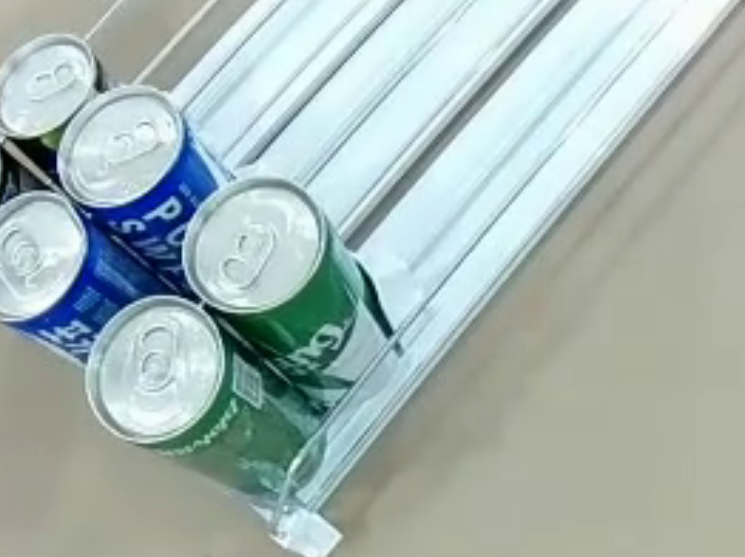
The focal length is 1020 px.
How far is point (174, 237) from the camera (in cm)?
38.8
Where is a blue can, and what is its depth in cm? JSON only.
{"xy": [137, 169], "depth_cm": 35.8}
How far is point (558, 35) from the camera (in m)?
0.499
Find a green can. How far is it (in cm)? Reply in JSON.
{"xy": [174, 387], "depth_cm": 33.6}
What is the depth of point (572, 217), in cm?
47.9
